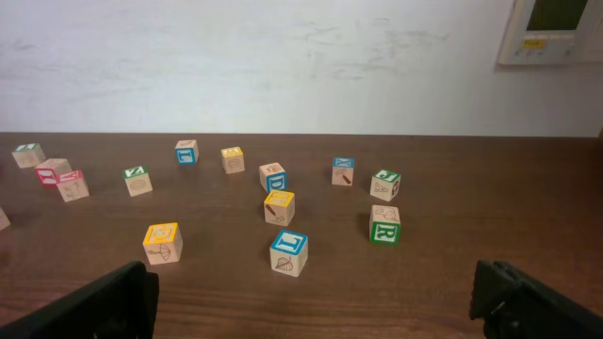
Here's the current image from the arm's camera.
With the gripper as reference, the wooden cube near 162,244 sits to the left.
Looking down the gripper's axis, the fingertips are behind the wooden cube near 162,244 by 0.181 m.
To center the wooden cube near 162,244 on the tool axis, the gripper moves 0.142 m to the left and 0.131 m down.
